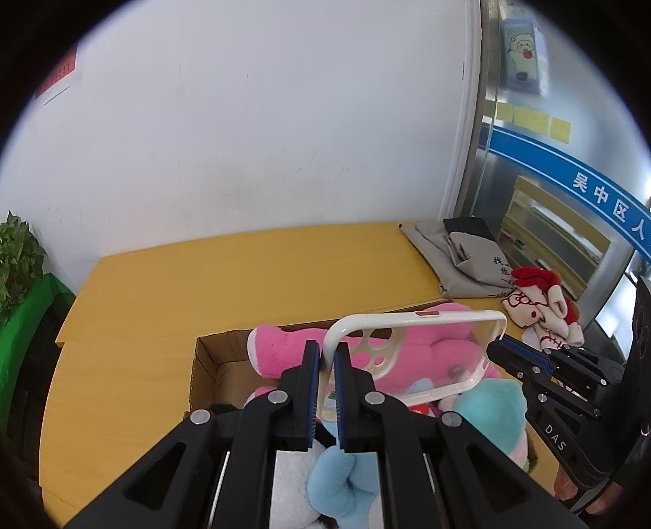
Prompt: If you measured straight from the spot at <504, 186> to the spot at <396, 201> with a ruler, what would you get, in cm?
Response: 42.7 cm.

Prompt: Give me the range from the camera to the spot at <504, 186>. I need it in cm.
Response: 68.2 cm.

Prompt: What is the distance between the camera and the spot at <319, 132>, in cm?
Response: 60.7 cm.

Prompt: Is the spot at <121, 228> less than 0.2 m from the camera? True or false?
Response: False.

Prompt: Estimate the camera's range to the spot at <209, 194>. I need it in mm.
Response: 638 mm.

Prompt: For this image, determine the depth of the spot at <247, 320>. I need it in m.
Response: 0.480 m.

